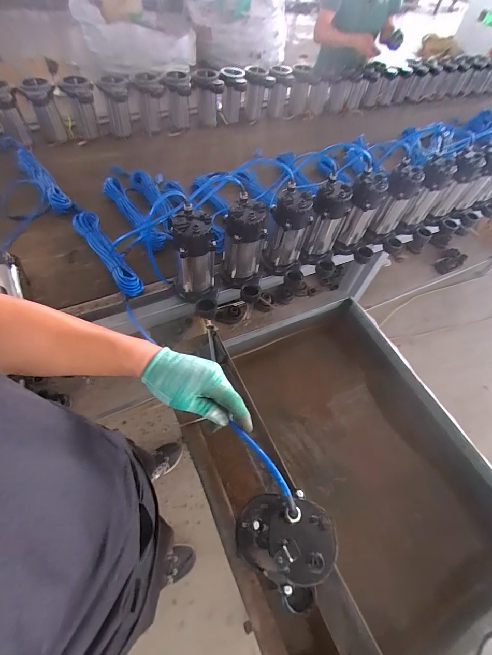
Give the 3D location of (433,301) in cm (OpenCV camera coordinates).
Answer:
(119.4, -16.6, 188.4)

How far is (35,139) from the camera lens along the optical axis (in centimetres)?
107.8

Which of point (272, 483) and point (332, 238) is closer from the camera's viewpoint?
point (272, 483)

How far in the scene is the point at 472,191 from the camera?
1.013 m

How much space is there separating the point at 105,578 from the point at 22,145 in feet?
4.085

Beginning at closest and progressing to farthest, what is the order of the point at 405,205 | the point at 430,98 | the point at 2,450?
1. the point at 2,450
2. the point at 405,205
3. the point at 430,98

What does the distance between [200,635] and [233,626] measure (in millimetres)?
116

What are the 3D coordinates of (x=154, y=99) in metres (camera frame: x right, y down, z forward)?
(-0.342, -0.855, 1.110)

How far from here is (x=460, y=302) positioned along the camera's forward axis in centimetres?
188.7

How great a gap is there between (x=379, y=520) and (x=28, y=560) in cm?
76.2

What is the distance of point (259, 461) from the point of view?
23.60 inches

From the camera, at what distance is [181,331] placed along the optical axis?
2.659 feet

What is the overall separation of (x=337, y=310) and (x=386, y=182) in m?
0.377

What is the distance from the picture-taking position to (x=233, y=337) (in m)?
0.776

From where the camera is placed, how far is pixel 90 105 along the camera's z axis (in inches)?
40.10

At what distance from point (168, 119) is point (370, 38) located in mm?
1181

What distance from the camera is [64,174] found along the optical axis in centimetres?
113.2

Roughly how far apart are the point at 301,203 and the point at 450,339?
1548 millimetres

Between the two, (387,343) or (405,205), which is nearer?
(387,343)

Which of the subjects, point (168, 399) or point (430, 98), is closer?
point (168, 399)

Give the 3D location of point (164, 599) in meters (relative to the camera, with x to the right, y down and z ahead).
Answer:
(-0.288, 0.960, 1.045)

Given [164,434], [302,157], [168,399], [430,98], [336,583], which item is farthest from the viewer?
[430,98]

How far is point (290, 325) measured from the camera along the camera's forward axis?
862mm
